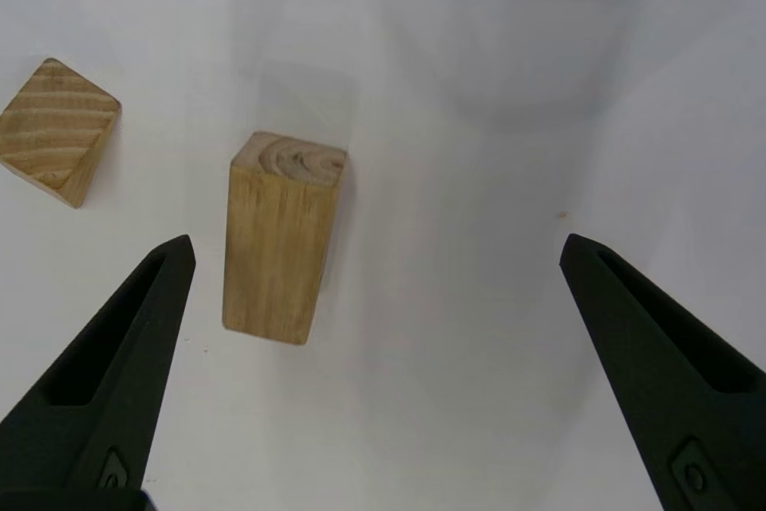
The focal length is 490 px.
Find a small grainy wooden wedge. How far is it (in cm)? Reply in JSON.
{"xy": [51, 130], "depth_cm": 14.7}
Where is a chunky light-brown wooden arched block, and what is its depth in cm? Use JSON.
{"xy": [277, 236], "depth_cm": 13.9}
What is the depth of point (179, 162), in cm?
16.4
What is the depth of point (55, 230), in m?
0.186
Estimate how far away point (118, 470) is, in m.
0.077
